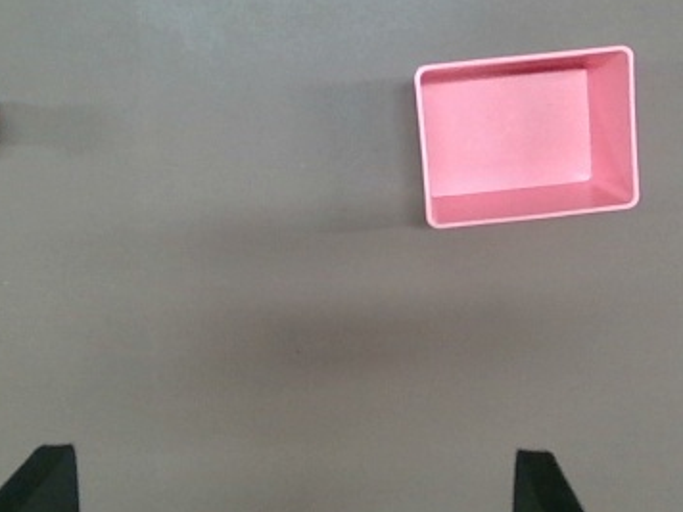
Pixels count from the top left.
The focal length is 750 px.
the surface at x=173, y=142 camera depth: 552 millimetres
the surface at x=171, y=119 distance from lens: 548 millimetres
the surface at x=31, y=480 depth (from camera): 137 millimetres
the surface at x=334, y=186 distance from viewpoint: 561 millimetres
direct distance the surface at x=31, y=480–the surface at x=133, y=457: 503 millimetres
